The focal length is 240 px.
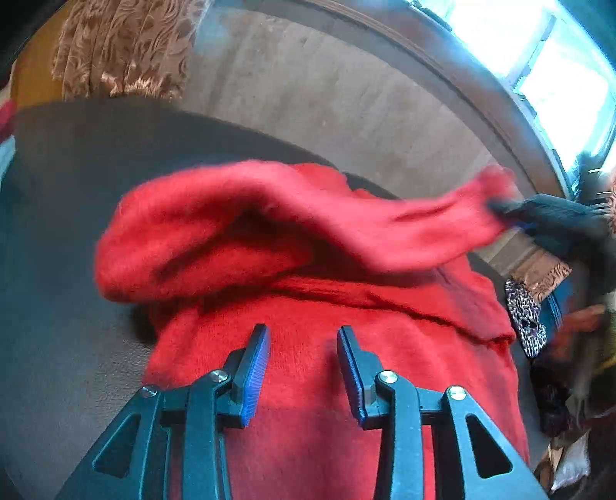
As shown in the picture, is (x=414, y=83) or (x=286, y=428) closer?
(x=286, y=428)

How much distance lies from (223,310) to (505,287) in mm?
720

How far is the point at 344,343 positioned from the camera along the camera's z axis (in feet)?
0.33

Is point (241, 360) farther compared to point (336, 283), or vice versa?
point (336, 283)

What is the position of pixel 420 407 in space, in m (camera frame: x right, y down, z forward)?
(0.038, 0.047, 0.062)

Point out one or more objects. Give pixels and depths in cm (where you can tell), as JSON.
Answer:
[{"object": "raised sleeve", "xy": [346, 219]}, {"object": "red sweater", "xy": [308, 365], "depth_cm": 11.4}]

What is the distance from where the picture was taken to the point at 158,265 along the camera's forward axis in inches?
2.94

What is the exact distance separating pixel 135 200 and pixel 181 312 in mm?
55

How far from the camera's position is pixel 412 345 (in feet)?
0.45

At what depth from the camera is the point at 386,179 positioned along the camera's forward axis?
1.933ft

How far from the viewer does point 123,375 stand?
85 millimetres

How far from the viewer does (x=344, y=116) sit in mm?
482

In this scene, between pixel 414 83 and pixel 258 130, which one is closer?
pixel 414 83

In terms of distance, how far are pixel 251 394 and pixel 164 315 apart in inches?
2.33

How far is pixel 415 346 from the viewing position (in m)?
0.14

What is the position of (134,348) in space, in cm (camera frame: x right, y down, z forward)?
(-8.9, 4.4, 9.6)

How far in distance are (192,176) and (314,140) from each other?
0.54 m

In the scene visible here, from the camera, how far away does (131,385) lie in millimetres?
83
